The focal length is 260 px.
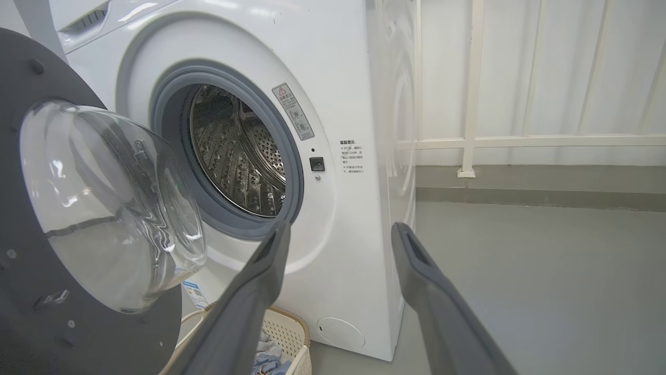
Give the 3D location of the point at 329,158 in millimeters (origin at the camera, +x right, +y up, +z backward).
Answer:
(-3, 39, -369)

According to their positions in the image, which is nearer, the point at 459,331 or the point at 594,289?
the point at 459,331

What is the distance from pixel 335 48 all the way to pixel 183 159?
407 millimetres

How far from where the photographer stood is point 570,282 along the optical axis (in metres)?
0.635

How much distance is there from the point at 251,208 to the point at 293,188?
237 mm

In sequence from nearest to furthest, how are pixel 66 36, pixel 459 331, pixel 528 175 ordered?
pixel 459 331
pixel 66 36
pixel 528 175

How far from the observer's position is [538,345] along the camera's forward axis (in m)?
0.515

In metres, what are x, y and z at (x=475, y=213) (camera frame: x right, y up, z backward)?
(0.545, -0.104, -0.970)

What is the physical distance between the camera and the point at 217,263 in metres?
0.576

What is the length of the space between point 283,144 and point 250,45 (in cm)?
13.6

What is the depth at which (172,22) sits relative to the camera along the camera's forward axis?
351 mm

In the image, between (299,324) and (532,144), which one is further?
(532,144)

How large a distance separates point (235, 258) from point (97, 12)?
0.495m

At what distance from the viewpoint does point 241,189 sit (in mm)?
663

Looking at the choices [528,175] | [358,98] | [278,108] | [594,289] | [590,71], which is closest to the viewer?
[358,98]

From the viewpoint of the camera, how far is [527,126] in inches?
38.19

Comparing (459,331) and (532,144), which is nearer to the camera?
(459,331)

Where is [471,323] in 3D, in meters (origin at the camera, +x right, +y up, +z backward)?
(0.034, -0.033, -0.061)

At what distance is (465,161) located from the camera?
3.500 ft

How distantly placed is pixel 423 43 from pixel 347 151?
2.896 ft

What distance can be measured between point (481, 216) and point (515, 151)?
1.201ft

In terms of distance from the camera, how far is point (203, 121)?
0.591 metres

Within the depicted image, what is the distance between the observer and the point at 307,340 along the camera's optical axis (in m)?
0.467
